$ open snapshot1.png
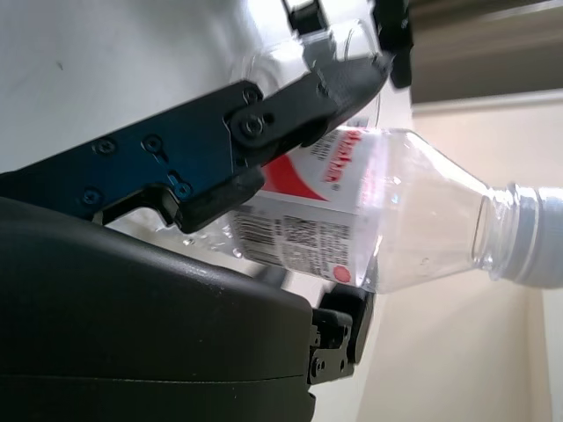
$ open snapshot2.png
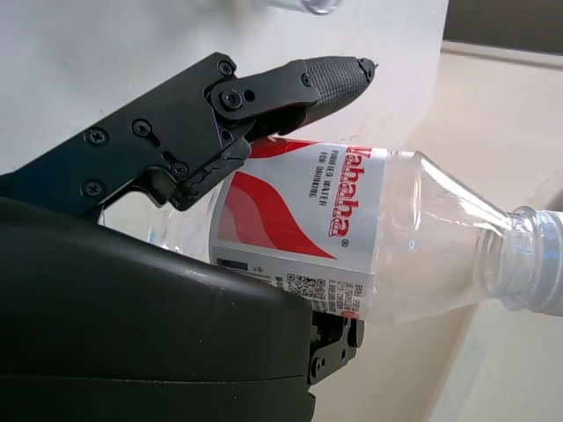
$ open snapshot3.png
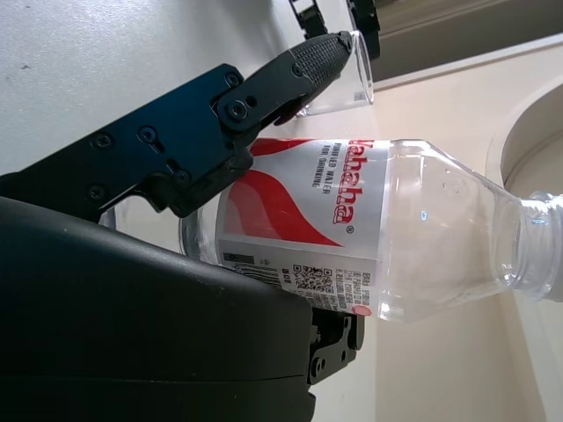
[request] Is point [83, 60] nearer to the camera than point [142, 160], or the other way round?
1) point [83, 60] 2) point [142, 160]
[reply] 2
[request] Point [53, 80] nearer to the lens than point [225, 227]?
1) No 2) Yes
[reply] 1
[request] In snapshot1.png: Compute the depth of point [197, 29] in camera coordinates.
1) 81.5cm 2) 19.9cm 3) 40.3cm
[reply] 2
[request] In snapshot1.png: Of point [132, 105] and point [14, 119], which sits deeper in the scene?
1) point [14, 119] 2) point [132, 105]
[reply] 2
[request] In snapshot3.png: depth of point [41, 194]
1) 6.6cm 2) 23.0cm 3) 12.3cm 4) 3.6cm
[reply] 1
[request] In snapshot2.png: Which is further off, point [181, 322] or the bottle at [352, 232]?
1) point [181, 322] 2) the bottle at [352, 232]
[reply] 2
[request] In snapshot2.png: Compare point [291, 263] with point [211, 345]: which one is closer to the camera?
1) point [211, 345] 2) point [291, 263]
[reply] 1
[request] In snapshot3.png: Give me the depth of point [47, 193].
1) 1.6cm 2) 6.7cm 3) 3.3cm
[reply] 2
